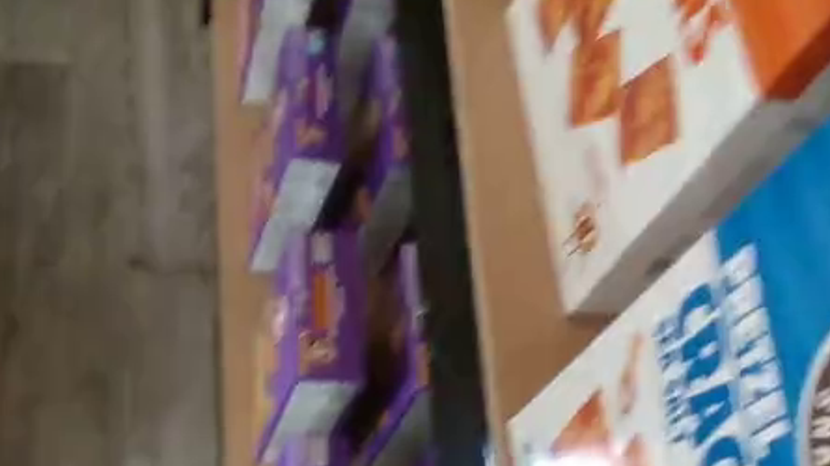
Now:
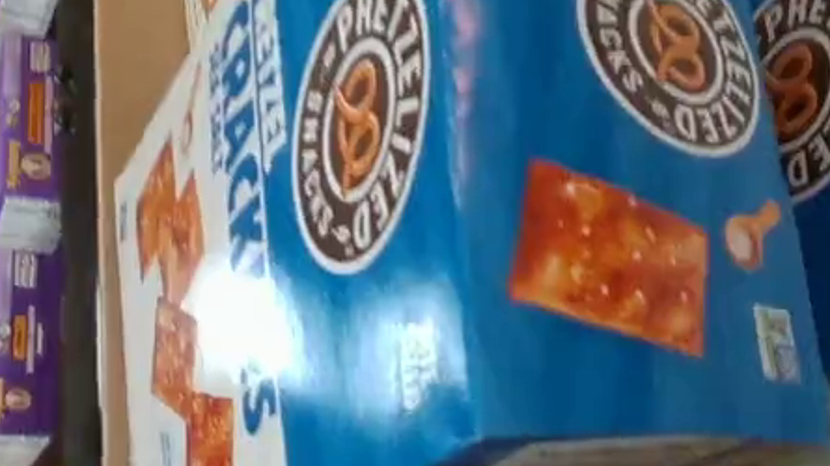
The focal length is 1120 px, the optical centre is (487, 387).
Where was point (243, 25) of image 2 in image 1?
[709, 307]
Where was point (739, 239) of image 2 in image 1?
out of view
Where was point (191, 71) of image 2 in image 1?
[624, 336]
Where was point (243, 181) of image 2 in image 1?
[721, 460]
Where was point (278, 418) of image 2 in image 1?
out of view
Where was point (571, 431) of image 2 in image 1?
out of view
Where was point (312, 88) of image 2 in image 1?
[824, 386]
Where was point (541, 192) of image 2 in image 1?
out of view
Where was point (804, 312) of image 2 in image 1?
out of view
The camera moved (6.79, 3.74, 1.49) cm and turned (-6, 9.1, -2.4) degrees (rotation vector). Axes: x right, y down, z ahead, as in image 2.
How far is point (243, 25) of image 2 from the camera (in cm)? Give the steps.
In image 1: (709, 307)
Lens distortion: small
Without the rotation = (709, 307) rotated by (6, -9.1, 2.4) degrees = (535, 196)
Shift in x = 535 - 243 = 292 px
Pixels from centre = 535 - 487 = 48 px
Depth = (focal length * move right - pixels from centre * move ahead) / shift = (1120 * 6.79 - 48 * 1.49) / 292 = (7604.8 - 71.52) / 292 = 7533.28 / 292 = 25.8 cm
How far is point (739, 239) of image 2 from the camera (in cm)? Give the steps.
In image 1: out of view, so can't triangulate
Depth ~ 19.2 cm
